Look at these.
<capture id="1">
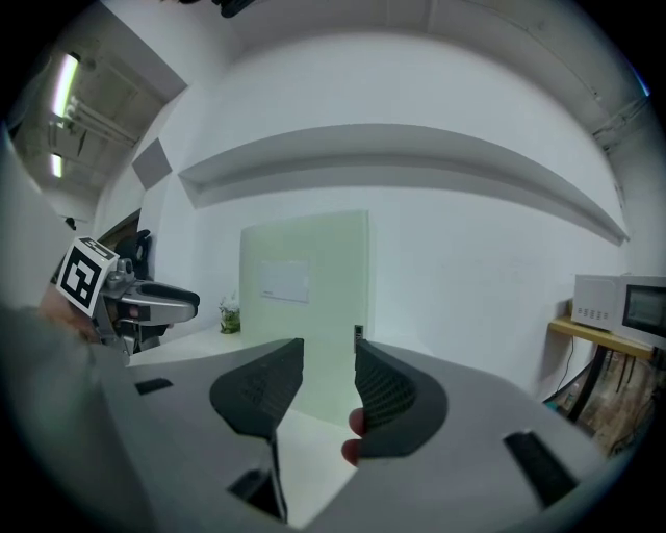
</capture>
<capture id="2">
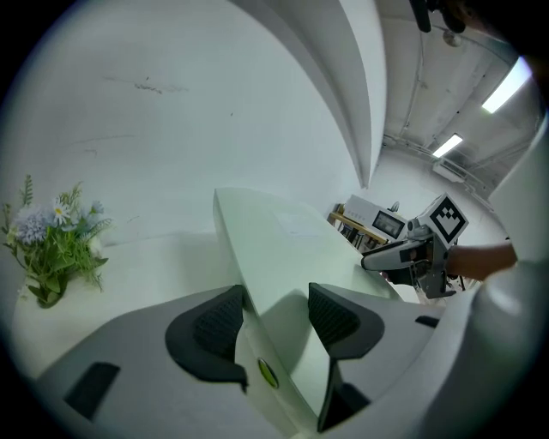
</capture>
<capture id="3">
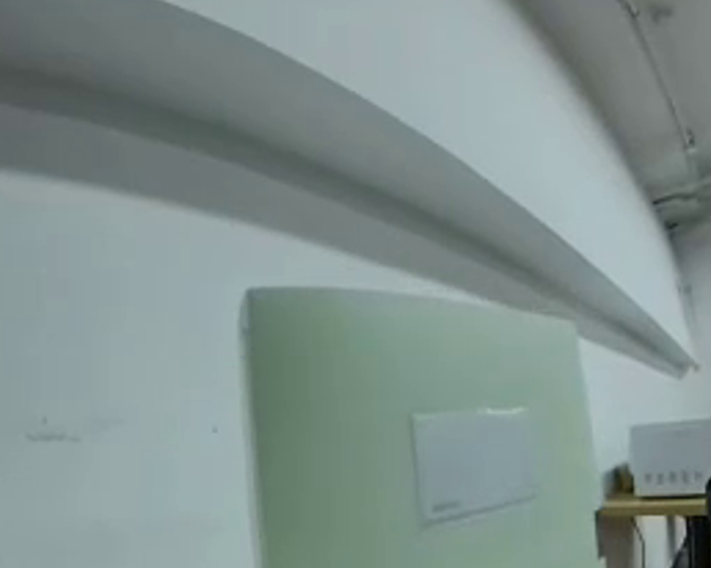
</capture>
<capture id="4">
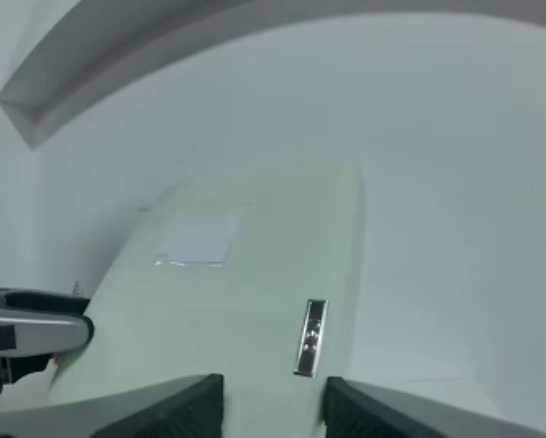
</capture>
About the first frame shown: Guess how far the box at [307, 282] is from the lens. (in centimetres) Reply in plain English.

Close to 21.2 centimeters.

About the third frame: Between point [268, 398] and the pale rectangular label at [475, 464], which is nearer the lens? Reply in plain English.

Going with point [268, 398].

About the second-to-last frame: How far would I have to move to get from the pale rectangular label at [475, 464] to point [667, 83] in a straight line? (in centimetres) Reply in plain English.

My estimate is 332.5 centimeters.

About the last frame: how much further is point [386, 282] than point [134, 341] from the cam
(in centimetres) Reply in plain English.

About 15.7 centimeters.

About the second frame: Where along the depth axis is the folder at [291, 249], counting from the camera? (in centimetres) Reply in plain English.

Depth: 14.6 centimeters.

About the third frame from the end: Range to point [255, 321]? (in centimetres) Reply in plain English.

I'd say 9.3 centimeters.

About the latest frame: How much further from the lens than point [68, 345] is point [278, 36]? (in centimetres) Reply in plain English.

24.4 centimeters more distance.

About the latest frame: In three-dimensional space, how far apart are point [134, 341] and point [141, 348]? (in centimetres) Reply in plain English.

Just about 0.8 centimeters.

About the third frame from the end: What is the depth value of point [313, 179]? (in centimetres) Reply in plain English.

67.5 centimeters or so.

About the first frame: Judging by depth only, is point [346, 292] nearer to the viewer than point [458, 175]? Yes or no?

Yes

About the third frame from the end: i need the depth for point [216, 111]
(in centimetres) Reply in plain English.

It's about 20.9 centimeters away.

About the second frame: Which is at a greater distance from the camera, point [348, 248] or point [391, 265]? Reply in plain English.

That's point [348, 248].

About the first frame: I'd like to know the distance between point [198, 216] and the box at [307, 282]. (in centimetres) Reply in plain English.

About 89.4 centimeters.

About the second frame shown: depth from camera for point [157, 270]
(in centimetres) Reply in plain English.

Roughly 16.3 centimeters from the viewpoint.

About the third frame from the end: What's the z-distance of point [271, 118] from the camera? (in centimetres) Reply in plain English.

Its depth is about 31.4 centimeters.

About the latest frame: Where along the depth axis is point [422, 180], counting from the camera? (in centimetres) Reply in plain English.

29.2 centimeters or so.

